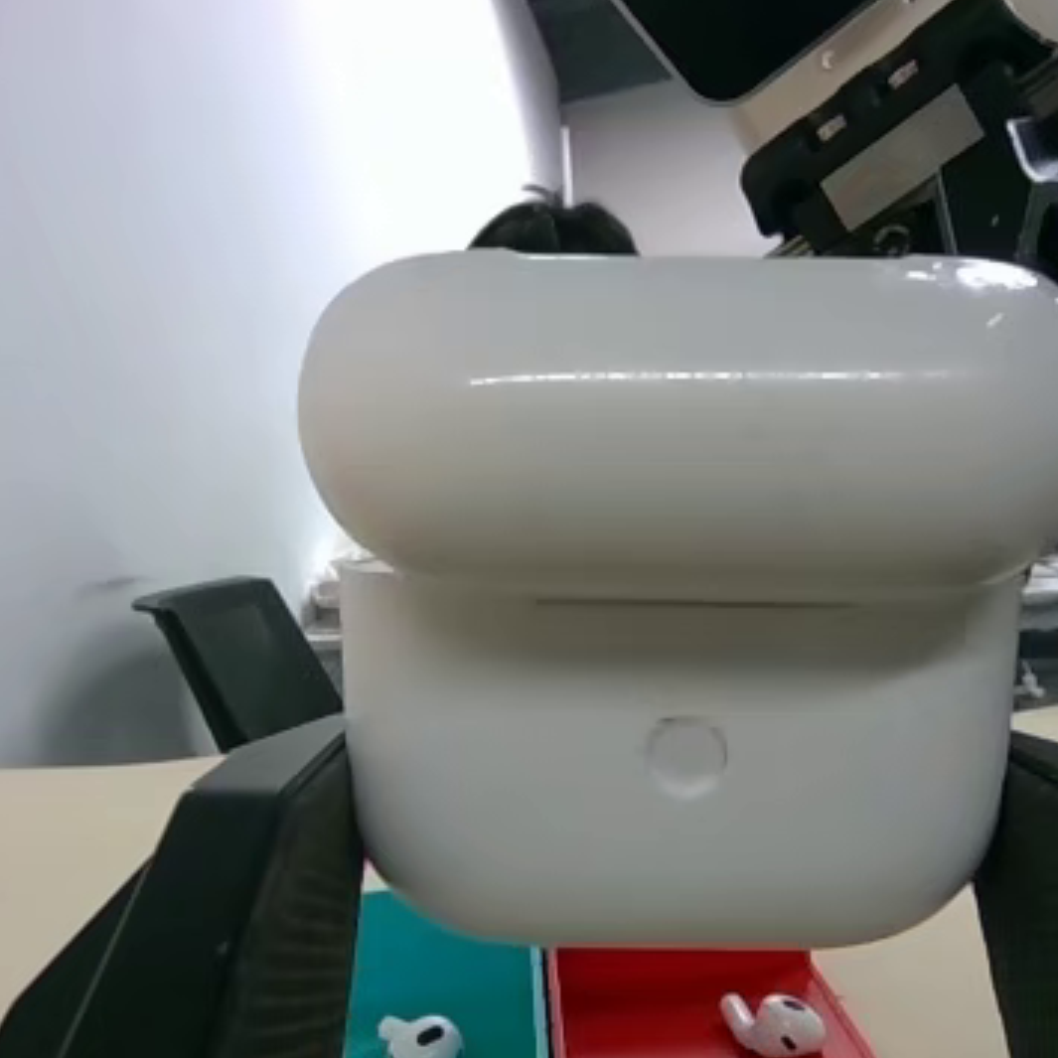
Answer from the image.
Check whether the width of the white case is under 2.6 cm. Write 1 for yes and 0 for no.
0
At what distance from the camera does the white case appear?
Approximately 8.3 cm
